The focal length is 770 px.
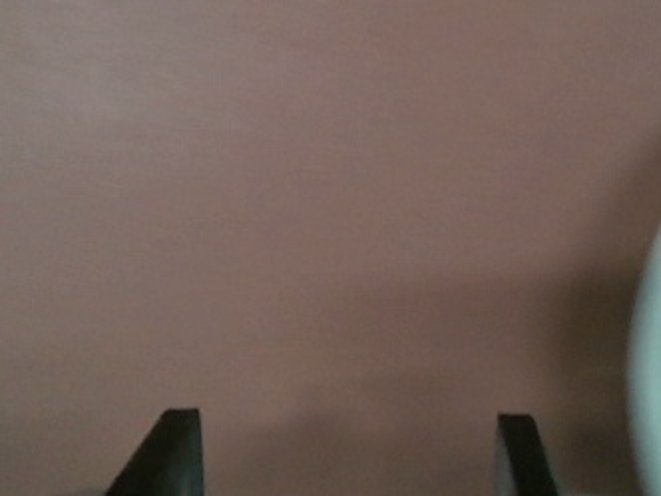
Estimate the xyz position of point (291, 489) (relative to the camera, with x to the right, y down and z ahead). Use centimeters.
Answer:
(-1.1, 7.1, 24.0)

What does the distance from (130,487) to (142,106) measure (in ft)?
0.43

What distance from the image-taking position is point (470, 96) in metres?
0.22

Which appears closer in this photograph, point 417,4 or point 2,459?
point 417,4

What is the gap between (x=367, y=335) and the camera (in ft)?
0.77

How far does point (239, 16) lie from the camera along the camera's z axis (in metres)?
0.23

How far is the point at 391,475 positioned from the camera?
0.24 metres

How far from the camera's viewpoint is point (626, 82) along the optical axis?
21.9 centimetres

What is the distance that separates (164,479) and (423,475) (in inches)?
4.46

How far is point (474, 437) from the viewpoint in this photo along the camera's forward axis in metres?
0.23

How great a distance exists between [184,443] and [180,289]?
90mm

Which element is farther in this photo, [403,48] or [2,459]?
[2,459]

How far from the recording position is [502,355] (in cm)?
23.0

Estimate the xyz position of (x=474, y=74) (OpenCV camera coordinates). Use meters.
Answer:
(0.043, -0.052, 0.223)

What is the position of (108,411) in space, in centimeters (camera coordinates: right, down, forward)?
(-6.6, 4.8, 24.3)

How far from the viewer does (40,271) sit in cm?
24.1

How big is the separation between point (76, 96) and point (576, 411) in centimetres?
17.7

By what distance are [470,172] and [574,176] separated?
1.22 inches

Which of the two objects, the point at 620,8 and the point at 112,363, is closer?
the point at 620,8

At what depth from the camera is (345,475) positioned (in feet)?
0.78

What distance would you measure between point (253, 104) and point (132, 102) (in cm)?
3.6
